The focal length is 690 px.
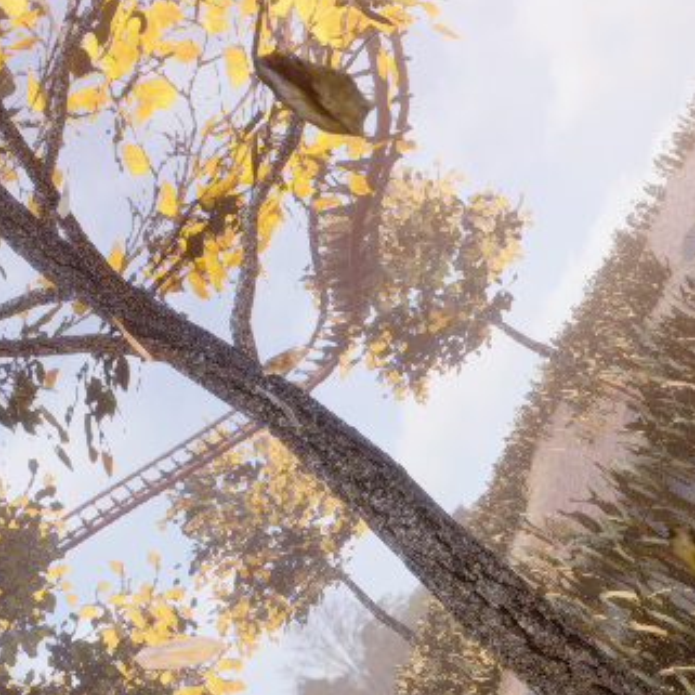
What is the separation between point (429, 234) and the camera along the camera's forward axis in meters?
26.6

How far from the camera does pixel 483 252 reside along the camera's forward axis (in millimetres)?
26052

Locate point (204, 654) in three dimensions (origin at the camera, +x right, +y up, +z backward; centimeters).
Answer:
(-39, -80, -181)

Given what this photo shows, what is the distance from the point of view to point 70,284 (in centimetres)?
459

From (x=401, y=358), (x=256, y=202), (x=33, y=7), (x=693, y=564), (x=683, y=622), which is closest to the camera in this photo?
(x=693, y=564)

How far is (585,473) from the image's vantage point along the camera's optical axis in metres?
20.5

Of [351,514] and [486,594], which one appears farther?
[351,514]

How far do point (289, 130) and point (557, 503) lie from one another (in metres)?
18.8

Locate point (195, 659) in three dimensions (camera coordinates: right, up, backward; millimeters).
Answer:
(-414, -819, -1820)

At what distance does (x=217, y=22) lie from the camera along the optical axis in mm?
8911

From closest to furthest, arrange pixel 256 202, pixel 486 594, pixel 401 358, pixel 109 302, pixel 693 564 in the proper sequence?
pixel 693 564, pixel 486 594, pixel 109 302, pixel 256 202, pixel 401 358

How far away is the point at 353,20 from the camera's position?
629cm

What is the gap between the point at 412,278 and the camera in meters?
26.8

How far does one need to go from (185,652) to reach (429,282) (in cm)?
2356

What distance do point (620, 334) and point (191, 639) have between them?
25.5 meters

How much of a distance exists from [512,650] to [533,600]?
0.99 ft

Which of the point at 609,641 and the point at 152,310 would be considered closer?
the point at 152,310

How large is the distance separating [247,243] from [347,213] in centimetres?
1505

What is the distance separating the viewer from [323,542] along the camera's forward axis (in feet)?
102

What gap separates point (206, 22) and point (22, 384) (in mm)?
5337

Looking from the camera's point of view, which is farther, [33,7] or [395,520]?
[33,7]

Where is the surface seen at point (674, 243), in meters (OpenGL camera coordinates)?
(10.84, 3.65, -25.82)

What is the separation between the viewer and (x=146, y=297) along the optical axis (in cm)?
470
